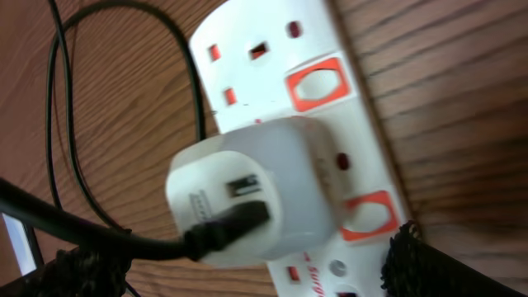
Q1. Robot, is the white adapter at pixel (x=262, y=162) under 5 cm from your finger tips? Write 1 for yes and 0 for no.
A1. 1

